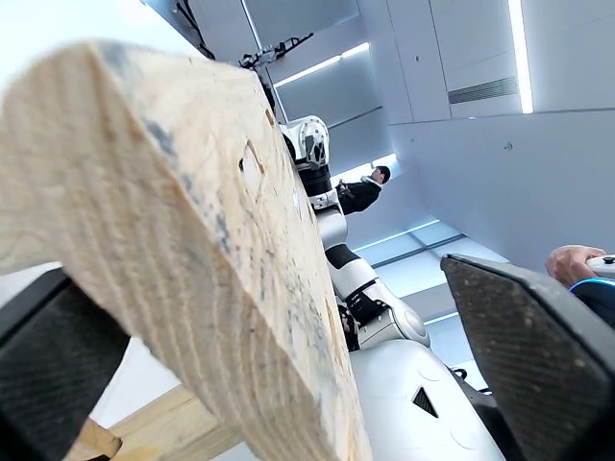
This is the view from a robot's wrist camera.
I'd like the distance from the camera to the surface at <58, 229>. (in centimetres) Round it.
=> 4 cm.
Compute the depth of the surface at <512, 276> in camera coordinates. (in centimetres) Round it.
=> 6 cm.
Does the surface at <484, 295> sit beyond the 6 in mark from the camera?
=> No.
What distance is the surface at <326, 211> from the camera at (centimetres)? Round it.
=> 44 cm.
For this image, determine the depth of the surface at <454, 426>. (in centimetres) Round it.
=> 23 cm.
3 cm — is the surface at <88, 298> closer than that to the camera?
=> No.
